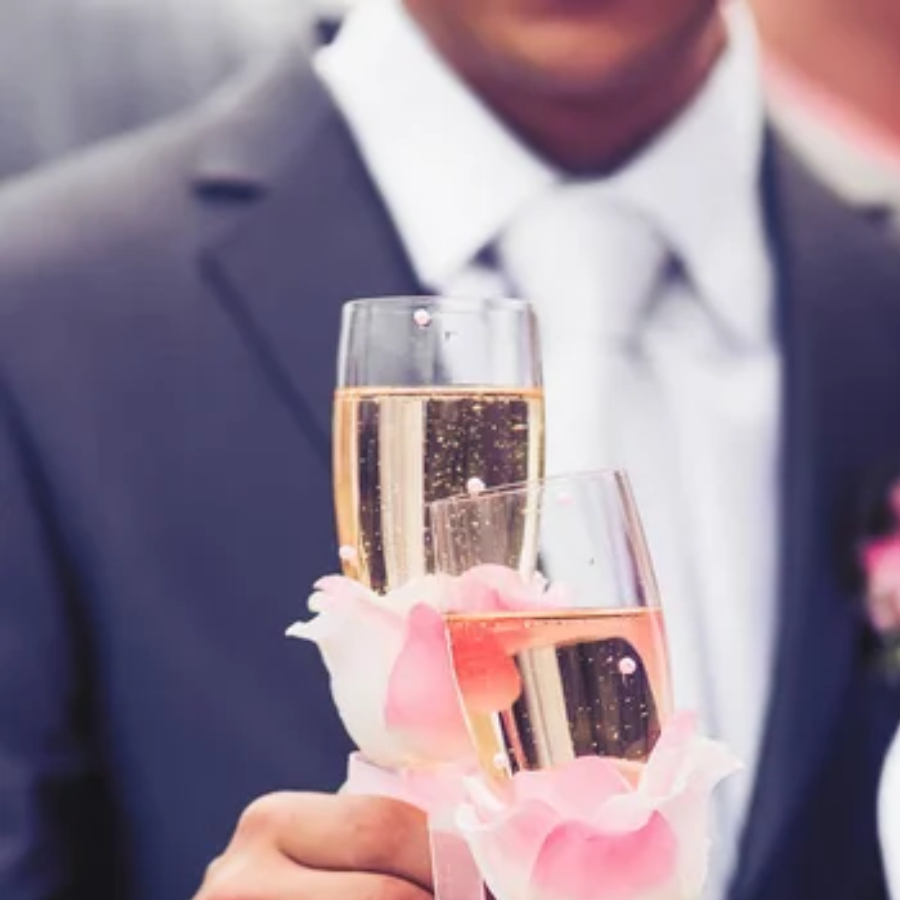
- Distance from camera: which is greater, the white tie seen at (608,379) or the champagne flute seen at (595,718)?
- The white tie is the farther one.
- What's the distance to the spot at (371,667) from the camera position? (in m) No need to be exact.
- Depth: 0.87 metres.
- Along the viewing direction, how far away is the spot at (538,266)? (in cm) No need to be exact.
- 120 centimetres or so.
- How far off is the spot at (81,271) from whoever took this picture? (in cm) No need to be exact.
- 116 centimetres, roughly.
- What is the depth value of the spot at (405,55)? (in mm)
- Somewhere near 1190 millimetres.
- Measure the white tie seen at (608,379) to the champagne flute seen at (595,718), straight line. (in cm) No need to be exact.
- Roughly 39 centimetres in a straight line.
